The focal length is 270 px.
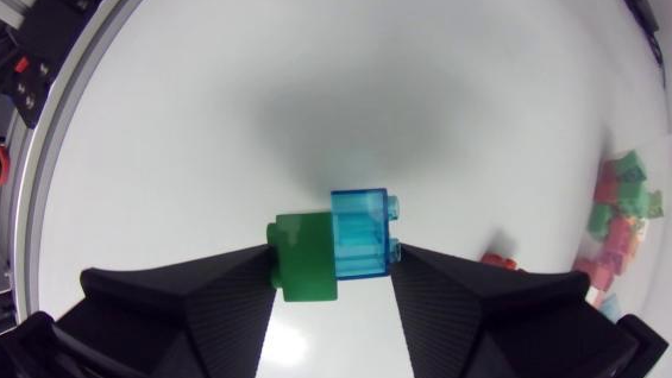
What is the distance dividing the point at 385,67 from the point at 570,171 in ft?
0.65

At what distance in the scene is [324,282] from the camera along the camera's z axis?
0.11 meters

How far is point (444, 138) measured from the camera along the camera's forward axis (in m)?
0.17

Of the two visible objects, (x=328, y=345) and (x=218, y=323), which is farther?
(x=328, y=345)

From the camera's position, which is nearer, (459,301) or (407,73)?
(459,301)

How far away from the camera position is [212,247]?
15.8 centimetres

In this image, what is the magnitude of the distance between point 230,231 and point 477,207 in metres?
0.17

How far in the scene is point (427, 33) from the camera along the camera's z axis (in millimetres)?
171

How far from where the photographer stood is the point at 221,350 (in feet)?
0.21

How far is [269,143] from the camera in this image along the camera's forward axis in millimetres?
161

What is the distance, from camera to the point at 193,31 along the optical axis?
157 mm

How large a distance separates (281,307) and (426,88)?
0.576ft

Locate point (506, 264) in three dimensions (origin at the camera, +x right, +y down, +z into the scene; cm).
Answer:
(11.0, 5.0, 14.7)

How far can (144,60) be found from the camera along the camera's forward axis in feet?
0.50

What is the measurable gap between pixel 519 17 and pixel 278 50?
0.23m

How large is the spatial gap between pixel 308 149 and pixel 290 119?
0.072 feet

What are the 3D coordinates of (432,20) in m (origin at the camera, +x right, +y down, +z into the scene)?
(0.075, -0.130, 0.172)

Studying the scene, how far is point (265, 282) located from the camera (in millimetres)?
104

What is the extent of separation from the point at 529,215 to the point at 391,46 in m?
0.17

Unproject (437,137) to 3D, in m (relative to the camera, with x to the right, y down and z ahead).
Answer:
(0.068, -0.034, 0.170)
